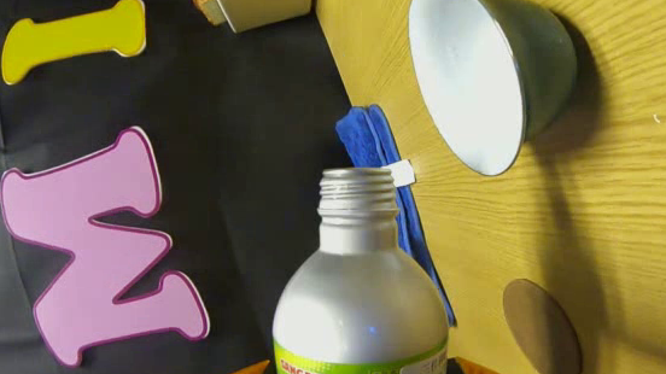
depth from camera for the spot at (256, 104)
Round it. Somewhere near 59cm.
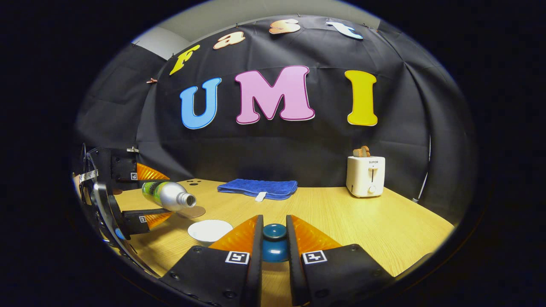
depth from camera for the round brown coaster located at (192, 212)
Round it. Somewhere near 35cm.
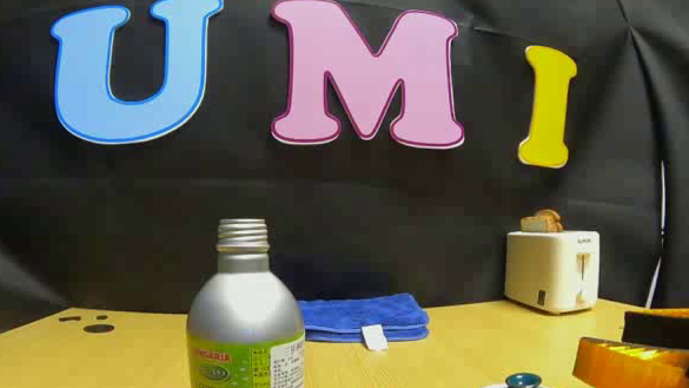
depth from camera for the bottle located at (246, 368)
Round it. Somewhere near 15cm.
